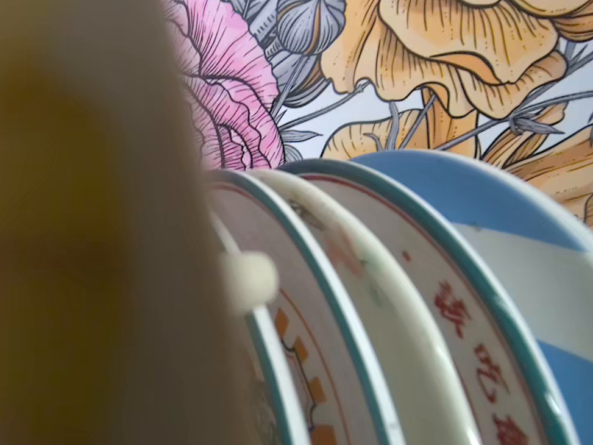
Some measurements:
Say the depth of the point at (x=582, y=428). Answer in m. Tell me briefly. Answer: Roughly 0.132 metres.
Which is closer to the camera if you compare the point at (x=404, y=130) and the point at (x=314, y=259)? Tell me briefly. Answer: Going with the point at (x=314, y=259).
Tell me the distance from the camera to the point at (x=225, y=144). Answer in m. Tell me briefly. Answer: 0.346 metres from the camera.
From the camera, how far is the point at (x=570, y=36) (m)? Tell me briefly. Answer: About 0.407 metres from the camera.
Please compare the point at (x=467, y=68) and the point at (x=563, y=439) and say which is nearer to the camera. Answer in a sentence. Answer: The point at (x=563, y=439) is closer.
